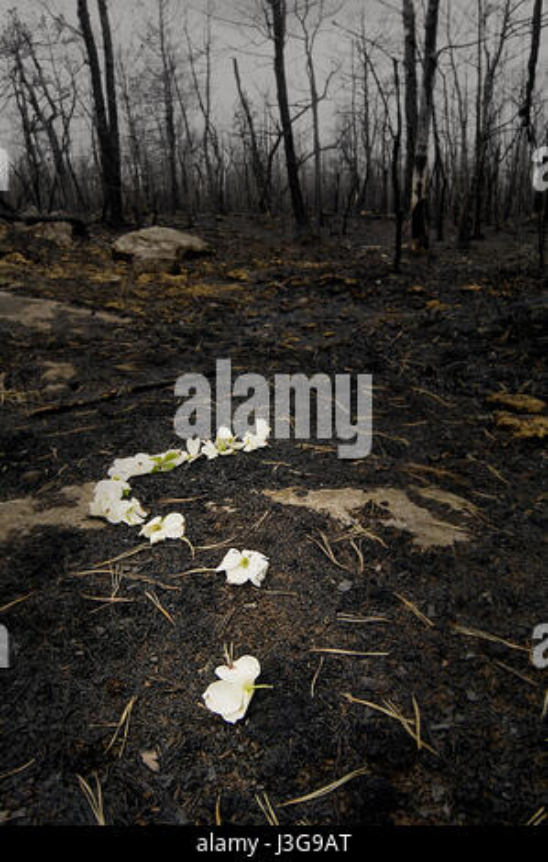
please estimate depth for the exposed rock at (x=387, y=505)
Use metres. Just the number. 1.18
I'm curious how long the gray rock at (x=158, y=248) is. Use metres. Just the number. 0.69
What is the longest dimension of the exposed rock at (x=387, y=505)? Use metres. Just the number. 0.42
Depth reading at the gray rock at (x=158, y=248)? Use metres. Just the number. 4.16
